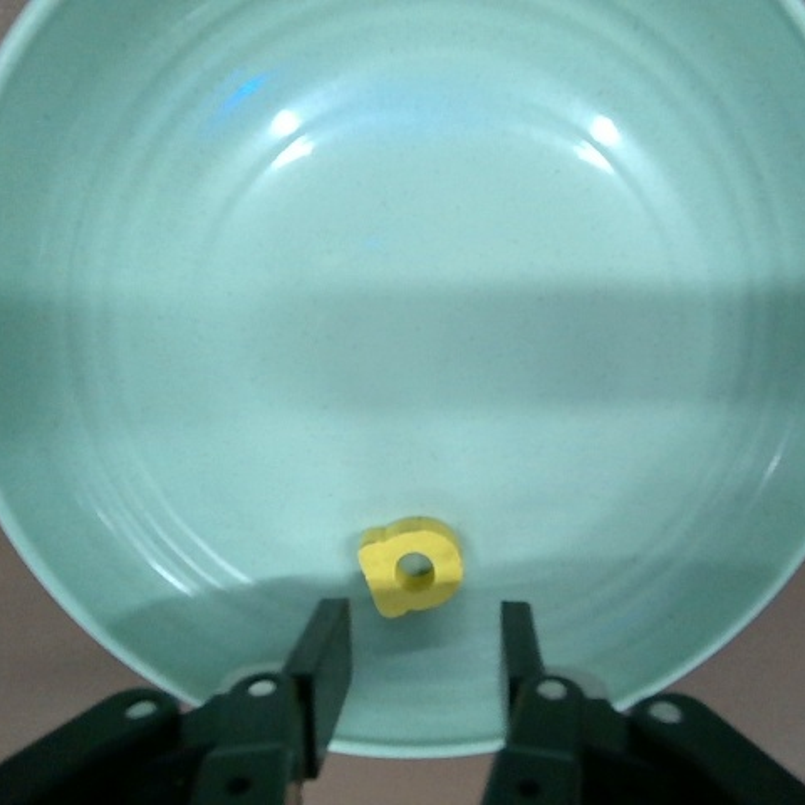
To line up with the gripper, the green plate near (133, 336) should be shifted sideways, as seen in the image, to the right.
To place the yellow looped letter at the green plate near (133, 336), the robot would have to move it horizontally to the left in the image.
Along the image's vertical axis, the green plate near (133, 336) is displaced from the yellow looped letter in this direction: up.
